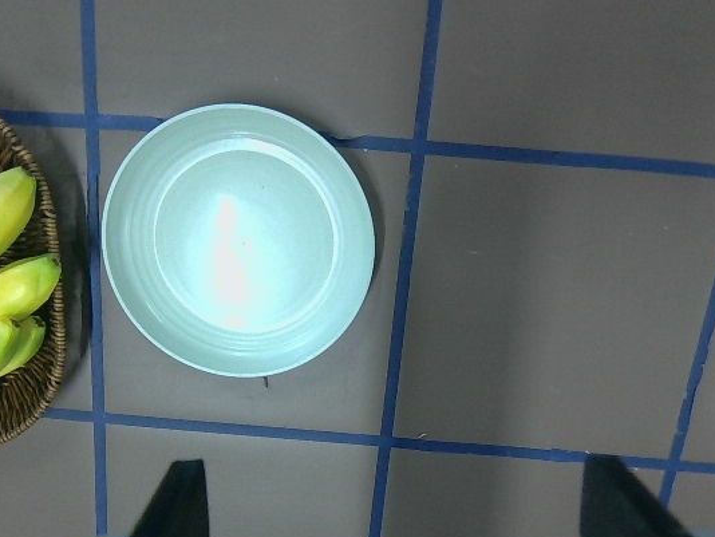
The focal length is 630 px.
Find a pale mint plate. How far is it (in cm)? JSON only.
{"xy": [237, 226], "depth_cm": 46.4}
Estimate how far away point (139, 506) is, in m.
0.540
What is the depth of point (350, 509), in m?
0.535
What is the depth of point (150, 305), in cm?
46.9
